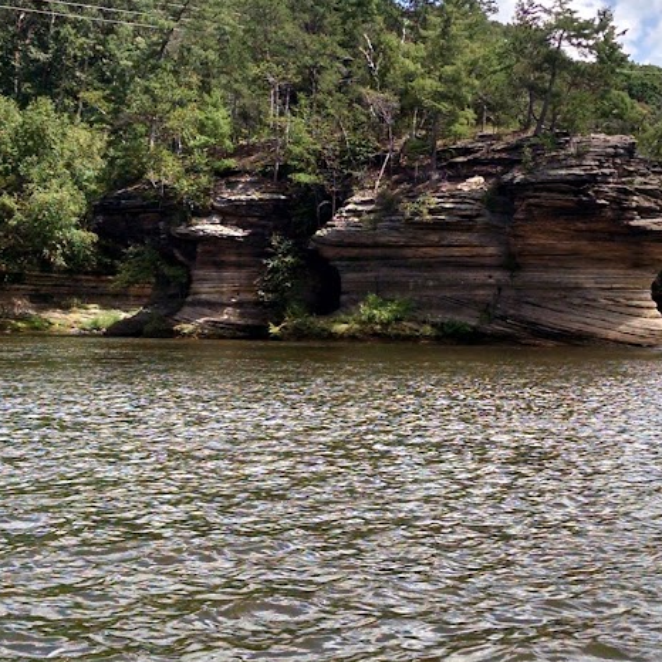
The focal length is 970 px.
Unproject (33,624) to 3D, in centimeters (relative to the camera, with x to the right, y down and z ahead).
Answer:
(-274, 271, 927)

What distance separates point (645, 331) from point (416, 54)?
73.1 ft

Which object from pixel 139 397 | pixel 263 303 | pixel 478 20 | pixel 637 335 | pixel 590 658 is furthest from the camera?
pixel 478 20

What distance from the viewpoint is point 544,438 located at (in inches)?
786

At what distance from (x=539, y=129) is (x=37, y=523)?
4870cm

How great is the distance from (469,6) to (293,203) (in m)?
26.8

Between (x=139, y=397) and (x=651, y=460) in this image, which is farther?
(x=139, y=397)

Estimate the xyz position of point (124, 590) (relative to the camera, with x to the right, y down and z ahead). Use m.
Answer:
(-2.12, 2.66, 10.27)

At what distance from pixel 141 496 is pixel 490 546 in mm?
5365

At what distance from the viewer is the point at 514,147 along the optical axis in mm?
54655

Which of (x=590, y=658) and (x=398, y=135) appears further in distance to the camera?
(x=398, y=135)

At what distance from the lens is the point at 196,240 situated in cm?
6246

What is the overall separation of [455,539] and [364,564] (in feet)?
5.13

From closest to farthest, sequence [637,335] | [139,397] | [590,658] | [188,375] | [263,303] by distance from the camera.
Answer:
[590,658] → [139,397] → [188,375] → [637,335] → [263,303]

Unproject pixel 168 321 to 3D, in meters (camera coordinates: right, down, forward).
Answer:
(-10.15, -0.61, 61.56)

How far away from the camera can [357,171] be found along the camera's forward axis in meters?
60.1

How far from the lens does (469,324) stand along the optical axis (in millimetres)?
53067

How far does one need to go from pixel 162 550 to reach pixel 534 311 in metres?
41.6

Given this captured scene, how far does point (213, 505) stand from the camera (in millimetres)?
13938

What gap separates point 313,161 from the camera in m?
60.2

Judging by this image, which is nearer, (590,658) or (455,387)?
(590,658)

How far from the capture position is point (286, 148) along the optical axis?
6273 cm

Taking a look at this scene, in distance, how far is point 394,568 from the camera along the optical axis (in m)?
11.0
